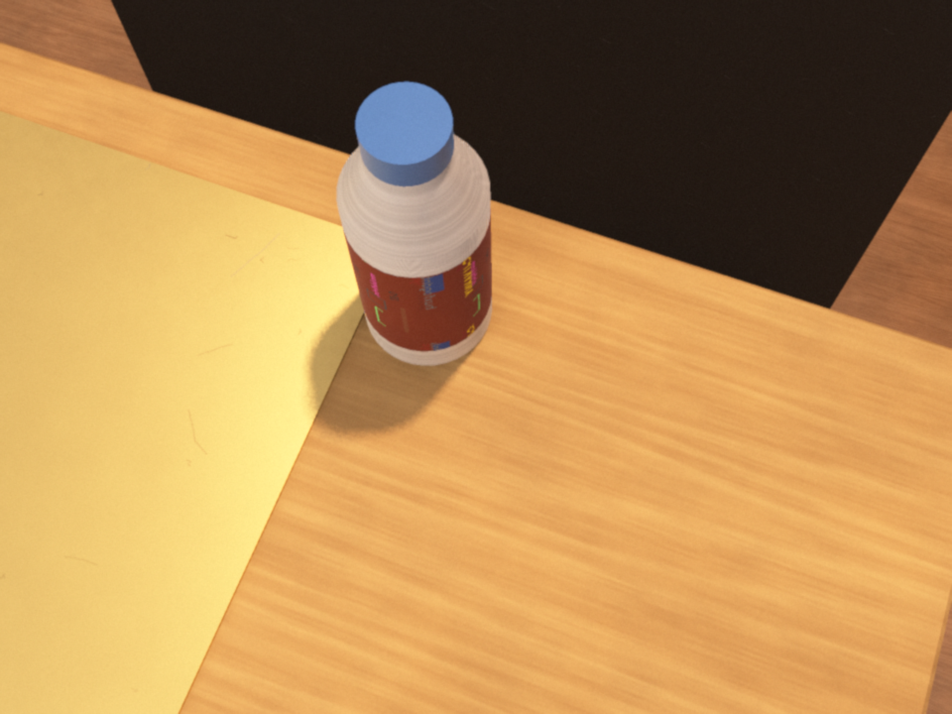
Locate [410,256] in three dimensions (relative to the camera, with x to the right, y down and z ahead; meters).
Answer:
(-0.022, -0.033, 0.392)

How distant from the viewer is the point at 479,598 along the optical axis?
0.445m

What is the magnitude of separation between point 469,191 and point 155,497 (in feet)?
0.586

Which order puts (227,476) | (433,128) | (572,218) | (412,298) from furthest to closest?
(572,218) → (227,476) → (412,298) → (433,128)

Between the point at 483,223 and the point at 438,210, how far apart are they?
0.024 m

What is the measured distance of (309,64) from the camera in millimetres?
1161

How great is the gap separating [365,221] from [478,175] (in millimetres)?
41

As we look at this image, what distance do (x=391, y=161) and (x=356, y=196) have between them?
0.032 meters

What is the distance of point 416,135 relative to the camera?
0.363 m

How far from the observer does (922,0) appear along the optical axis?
0.801 meters

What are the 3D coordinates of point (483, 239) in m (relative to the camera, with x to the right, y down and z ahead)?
(0.003, -0.041, 0.411)

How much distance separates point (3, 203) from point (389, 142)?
232 mm

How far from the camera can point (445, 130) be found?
1.191ft

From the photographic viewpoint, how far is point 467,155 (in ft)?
1.286

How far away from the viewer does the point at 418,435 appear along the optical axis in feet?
1.541

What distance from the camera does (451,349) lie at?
0.469m

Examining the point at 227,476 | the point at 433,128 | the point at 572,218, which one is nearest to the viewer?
the point at 433,128

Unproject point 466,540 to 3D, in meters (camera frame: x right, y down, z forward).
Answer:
(-0.004, 0.070, 0.453)

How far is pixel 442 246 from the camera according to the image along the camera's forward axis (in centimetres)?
39.1

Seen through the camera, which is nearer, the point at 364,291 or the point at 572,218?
the point at 364,291

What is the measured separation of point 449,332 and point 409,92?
11.2cm

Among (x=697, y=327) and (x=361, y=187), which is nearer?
(x=361, y=187)

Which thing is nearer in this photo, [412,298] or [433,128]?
[433,128]
